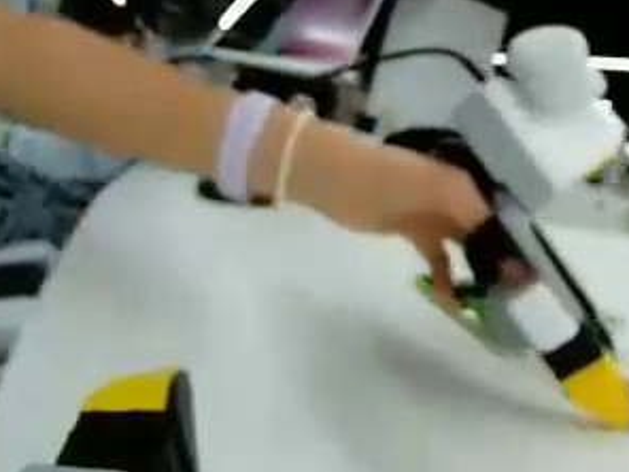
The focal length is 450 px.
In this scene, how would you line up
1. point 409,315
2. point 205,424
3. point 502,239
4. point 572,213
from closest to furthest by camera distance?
1. point 205,424
2. point 502,239
3. point 409,315
4. point 572,213

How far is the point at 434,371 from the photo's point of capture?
0.238m

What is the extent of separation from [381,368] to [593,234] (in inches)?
28.46

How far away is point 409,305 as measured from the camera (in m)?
0.324

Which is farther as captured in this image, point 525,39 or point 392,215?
point 392,215

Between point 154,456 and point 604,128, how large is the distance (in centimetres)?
21.2

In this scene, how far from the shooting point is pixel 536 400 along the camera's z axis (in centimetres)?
21.3

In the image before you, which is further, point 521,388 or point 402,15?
point 402,15

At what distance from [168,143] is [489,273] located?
7.46 inches

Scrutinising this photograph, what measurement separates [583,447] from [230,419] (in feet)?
0.526

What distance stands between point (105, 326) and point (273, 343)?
9.2cm

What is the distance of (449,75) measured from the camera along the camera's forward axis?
13.046 feet

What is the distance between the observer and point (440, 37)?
4033mm

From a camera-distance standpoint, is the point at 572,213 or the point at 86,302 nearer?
the point at 86,302

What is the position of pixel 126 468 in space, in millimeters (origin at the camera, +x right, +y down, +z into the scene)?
(-41, 46, 76)

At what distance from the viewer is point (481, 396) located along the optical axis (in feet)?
0.707

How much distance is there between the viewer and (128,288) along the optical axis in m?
0.265

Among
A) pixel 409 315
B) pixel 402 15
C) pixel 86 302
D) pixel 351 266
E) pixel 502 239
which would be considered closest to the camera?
pixel 502 239

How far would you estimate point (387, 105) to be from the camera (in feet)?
13.584

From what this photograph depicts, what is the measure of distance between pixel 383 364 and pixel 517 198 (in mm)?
114

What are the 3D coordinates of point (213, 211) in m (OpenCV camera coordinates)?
(-0.105, -0.023, 0.460)

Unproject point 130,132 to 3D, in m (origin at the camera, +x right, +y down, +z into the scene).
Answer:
(-0.113, -0.056, 0.250)

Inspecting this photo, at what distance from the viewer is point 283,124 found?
23.9 cm
